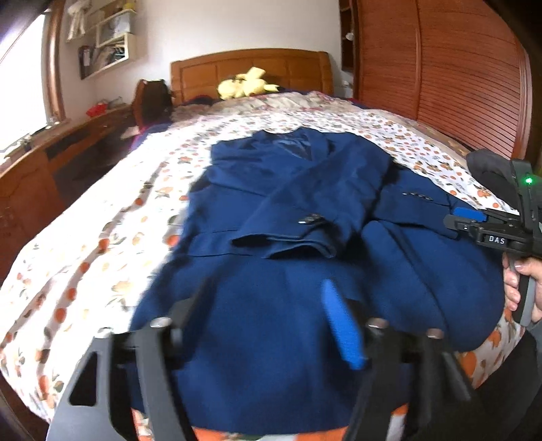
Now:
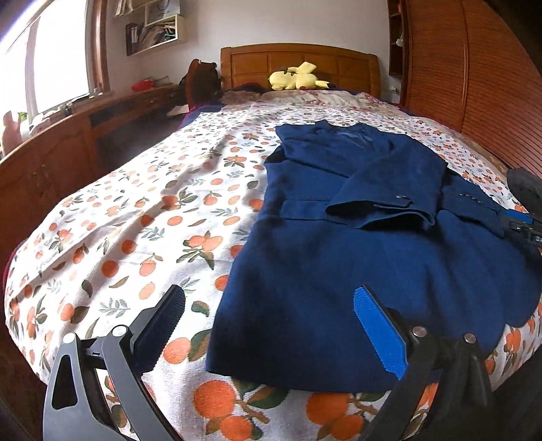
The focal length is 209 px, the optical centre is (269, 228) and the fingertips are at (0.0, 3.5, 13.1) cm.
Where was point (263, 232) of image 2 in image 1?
[165, 276]
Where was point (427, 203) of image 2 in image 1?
[352, 216]
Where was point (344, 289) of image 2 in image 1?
[233, 336]
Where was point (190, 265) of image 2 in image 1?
[113, 312]
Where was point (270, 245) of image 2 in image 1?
[167, 291]
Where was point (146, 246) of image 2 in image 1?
[84, 293]
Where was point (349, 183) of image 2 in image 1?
[262, 206]
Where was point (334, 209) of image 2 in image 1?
[238, 241]
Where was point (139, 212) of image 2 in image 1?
[80, 258]
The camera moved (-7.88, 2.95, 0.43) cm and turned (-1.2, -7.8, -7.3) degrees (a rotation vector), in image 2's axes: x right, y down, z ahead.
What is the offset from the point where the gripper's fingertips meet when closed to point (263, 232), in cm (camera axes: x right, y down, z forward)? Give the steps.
Same point in image 1: (165, 276)
Lens distortion: too large to triangulate
Estimated depth ≈ 19.6 cm
Right of the camera = (x - centre x) · depth / focal length = (263 - 269) · 19.6 / 209 = -0.6 cm
Down from the camera = (y - centre y) · depth / focal length = (232 - 228) · 19.6 / 209 = 0.4 cm
Offset = (right, down, depth) - fingertips = (-0.6, 0.4, 19.6) - (0.0, 3.5, 13.1) = (-0.6, -3.1, 6.5) cm
Would the fingertips close on that exact spot? no
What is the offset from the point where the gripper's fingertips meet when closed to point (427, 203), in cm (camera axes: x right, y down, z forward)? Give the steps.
Same point in image 1: (352, 216)
Lens distortion: too large to triangulate
Estimated depth ≈ 22.6 cm
Right of the camera ≈ 21.8 cm
Down from the camera ≈ -3.4 cm
Offset = (right, down, depth) - fingertips = (21.8, -3.4, 22.6) - (0.0, 3.5, 13.1) = (21.8, -6.9, 9.5) cm
Would the fingertips close on that exact spot? no
